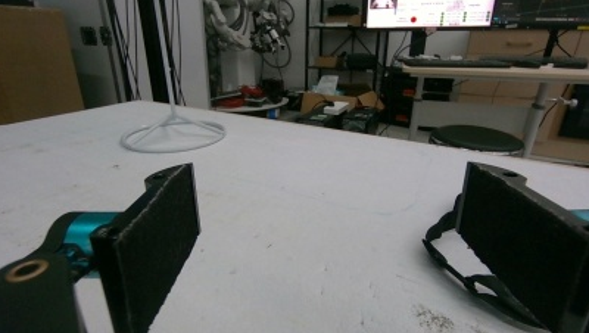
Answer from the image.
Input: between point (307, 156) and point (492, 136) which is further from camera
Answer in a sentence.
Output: Of point (307, 156) and point (492, 136), the one with the larger depth is point (492, 136).
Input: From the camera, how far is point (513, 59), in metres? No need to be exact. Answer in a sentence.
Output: The distance from the camera to point (513, 59) comes out to 1.4 m.
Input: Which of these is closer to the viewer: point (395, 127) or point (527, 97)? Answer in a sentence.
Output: Comparing how far point (395, 127) and point (527, 97) are from the camera, the nearer is point (527, 97).
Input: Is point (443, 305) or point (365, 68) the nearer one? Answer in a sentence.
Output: Of point (443, 305) and point (365, 68), nearest the camera position is point (443, 305).
